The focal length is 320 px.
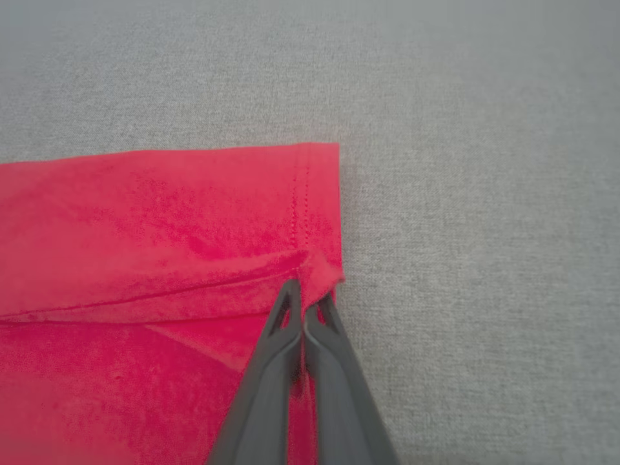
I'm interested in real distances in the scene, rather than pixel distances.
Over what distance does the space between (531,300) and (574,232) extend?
0.121 ft

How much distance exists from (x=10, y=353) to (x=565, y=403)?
0.205 metres

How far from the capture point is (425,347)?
0.368 ft

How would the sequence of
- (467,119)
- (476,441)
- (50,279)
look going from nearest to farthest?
(476,441) < (50,279) < (467,119)

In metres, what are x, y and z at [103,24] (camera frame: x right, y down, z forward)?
(-0.160, -0.162, 0.249)

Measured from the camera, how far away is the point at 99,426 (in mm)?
102

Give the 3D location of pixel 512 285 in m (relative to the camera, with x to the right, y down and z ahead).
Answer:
(0.077, 0.020, 0.121)

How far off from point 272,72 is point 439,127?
98 mm

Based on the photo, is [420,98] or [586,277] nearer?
[586,277]

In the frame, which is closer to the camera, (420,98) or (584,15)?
(420,98)

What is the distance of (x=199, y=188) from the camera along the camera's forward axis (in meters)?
0.132

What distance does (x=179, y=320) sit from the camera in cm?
11.5

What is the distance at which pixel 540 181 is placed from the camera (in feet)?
0.463

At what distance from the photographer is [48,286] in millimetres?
119

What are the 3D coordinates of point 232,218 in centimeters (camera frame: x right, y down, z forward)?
(-3.1, -0.5, 12.5)

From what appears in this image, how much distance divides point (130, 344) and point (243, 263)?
53 mm

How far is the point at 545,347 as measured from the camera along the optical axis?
0.364ft

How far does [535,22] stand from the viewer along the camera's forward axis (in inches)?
7.73

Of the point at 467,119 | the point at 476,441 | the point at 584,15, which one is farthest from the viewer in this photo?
the point at 584,15

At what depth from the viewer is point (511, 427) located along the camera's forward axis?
10.0cm

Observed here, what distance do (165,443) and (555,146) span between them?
0.659ft

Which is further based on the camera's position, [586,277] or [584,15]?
[584,15]

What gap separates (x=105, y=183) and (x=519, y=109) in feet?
0.646
